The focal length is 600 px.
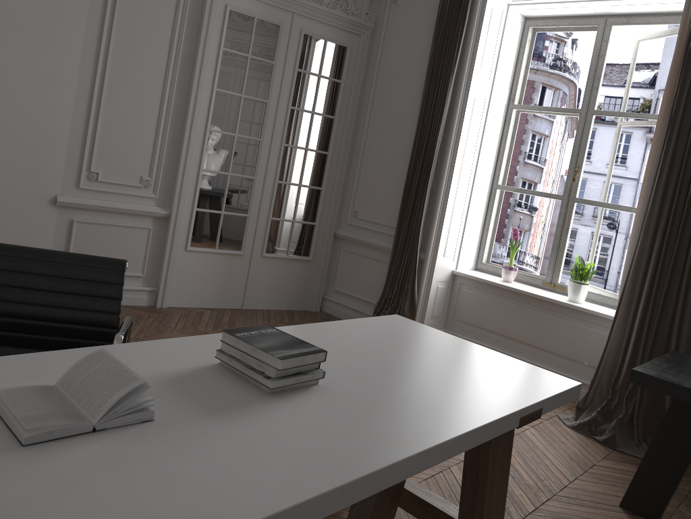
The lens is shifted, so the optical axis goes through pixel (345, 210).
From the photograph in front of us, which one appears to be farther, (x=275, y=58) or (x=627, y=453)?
(x=275, y=58)

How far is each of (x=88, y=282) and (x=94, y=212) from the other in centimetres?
269

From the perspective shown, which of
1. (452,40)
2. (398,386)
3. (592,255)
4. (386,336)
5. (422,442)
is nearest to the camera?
(422,442)

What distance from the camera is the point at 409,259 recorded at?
5040 millimetres

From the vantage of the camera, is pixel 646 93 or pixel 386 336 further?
pixel 646 93

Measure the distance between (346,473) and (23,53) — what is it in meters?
3.92

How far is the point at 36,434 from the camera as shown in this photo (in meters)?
1.17

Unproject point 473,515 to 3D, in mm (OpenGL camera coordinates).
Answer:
(439, -1044, -2050)

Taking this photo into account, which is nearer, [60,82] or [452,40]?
[60,82]

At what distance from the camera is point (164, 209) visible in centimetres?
484

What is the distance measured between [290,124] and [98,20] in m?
1.73

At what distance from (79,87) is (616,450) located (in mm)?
4392

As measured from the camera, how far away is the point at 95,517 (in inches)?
38.8

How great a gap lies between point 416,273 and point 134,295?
2.31 m

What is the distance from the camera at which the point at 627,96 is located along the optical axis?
5.20 m

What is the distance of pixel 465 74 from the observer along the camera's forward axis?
4.92 meters

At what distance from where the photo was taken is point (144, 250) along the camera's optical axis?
4.82 m

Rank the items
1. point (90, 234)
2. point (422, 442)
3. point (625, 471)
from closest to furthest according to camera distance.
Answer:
point (422, 442)
point (625, 471)
point (90, 234)

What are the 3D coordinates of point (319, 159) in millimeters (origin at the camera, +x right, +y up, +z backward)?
(-240, 478, -5505)

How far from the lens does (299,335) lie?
2.23 m

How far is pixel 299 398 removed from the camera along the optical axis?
164 centimetres

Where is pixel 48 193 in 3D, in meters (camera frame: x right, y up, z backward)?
(-2.17, 0.13, -4.37)

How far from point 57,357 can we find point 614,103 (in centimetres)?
748
